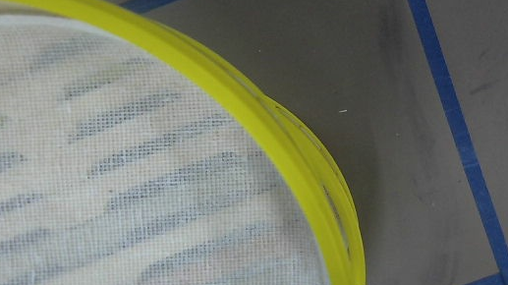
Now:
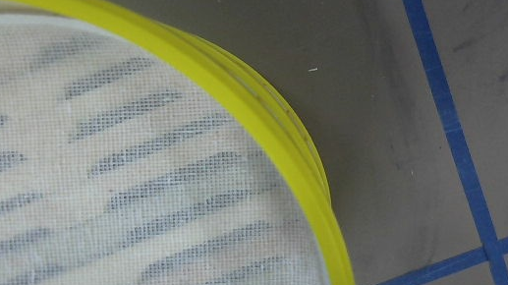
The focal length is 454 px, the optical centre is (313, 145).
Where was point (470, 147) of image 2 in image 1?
[487, 181]
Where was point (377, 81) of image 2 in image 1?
[401, 121]
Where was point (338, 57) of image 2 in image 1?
[366, 100]
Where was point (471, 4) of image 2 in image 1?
[486, 52]
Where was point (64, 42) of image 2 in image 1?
moved
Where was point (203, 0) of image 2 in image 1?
[246, 50]
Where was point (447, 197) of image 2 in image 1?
[466, 226]
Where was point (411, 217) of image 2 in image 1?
[432, 245]
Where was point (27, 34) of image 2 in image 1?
moved
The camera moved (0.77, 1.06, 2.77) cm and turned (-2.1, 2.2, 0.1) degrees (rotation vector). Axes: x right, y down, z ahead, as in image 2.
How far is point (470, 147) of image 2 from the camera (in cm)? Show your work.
Same point in image 1: (487, 181)
Lens distortion: small
With the camera's turn undone = (487, 181) rotated by (2.1, -2.2, -0.1) degrees = (467, 164)
Disparity in y = 164 - 147 = 17 px
Pixels from centre = 164 - 145 = 19 px
Depth = (focal length * move down - pixels from centre * move ahead) / disparity = (454 * 1.06 - 19 * 2.77) / 17 = (481.24 - 52.63) / 17 = 428.61 / 17 = 25.2 cm
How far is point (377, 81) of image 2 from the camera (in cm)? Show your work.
Same point in image 1: (401, 121)
Lens distortion: small
With the camera's turn undone = (401, 121) rotated by (2.1, -2.2, -0.1) degrees = (383, 104)
Disparity in y = 104 - 81 = 23 px
Pixels from centre = 104 - 145 = -41 px
Depth = (focal length * move down - pixels from centre * move ahead) / disparity = (454 * 1.06 - (-41) * 2.77) / 23 = (481.24 - (-113.57)) / 23 = 594.81 / 23 = 25.9 cm
